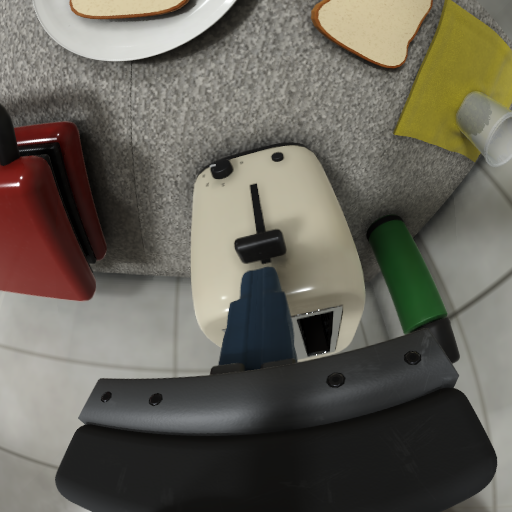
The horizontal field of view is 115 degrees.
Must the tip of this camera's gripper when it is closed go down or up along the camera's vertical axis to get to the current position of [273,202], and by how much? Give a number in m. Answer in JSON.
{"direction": "up", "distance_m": 0.063}

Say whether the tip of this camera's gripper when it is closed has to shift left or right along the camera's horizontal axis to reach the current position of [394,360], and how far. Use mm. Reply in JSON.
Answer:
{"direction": "right", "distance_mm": 31}

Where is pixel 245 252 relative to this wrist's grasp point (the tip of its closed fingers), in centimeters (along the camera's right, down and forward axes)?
(-1.1, -1.8, 1.8)

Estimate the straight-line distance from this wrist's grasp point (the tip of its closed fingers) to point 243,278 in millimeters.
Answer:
16

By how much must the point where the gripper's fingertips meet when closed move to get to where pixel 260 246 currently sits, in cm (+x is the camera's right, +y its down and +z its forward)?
(-0.1, -2.2, 1.4)

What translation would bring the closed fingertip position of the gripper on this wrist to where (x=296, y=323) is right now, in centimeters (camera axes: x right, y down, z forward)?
(3.1, 4.3, 6.2)

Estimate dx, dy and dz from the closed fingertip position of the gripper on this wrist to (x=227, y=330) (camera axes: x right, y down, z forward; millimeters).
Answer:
(-16, 16, -49)

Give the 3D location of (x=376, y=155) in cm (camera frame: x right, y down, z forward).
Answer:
(16.2, -13.5, 29.9)

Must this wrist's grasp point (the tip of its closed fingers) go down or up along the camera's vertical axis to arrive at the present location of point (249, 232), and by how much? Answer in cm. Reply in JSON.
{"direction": "up", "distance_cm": 3.5}

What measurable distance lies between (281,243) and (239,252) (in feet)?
0.094

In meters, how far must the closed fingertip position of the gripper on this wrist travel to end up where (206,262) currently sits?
0.071

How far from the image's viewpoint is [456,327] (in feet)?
1.153

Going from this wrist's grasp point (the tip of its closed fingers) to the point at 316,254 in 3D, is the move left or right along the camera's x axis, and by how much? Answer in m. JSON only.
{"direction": "right", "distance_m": 0.041}

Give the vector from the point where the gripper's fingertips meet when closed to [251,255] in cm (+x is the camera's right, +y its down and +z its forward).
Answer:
(-0.7, -1.6, 2.1)

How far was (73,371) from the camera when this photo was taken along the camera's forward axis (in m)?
0.330

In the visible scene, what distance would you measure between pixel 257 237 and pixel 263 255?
0.015 meters

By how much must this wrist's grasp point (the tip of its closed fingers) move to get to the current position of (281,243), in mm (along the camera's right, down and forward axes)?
(13, -24, 15)

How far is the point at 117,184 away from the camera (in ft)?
0.961

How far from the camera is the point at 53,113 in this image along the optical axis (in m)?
0.192
